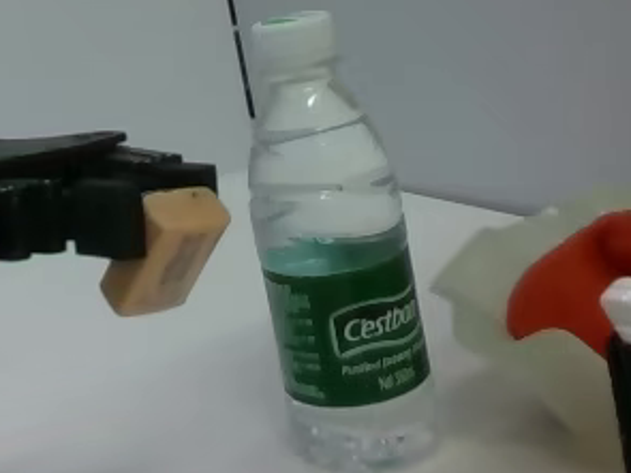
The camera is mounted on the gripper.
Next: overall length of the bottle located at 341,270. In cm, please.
18.0 centimeters
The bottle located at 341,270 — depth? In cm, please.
49.5 centimeters
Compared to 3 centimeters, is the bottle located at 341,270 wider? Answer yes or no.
yes
